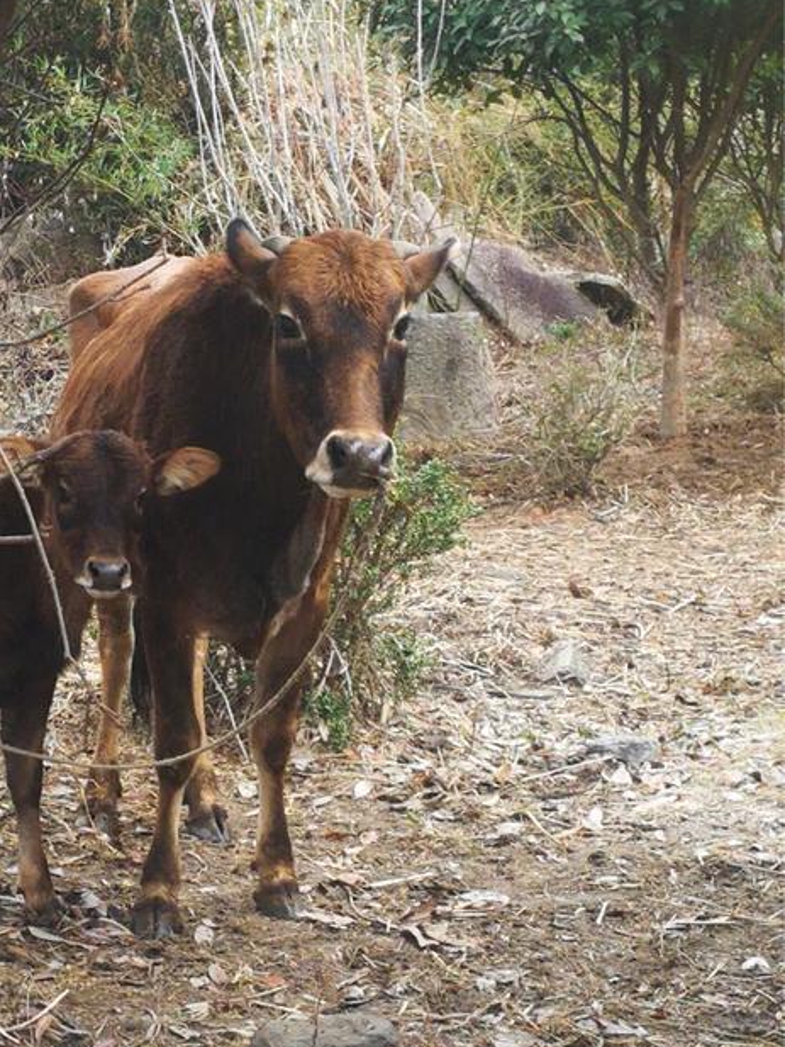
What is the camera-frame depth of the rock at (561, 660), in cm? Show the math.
Edges: (538, 668), (590, 668)
Physical size across the view ~ 25.0 cm
Size in the image = 590 - 538 = 52 px
Focal length ~ 1760 px
Depth = focal length * physical size / size in the image = 1760 * 25.0 / 52 = 846.2 cm
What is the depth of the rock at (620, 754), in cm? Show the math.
Edges: (581, 746), (655, 758)
Physical size across the view ~ 30.3 cm
Size in the image = sqrt((655 - 581)**2 + (758 - 746)**2) = 75 px
Depth = focal length * physical size / size in the image = 1760 * 30.3 / 75 = 711.0 cm
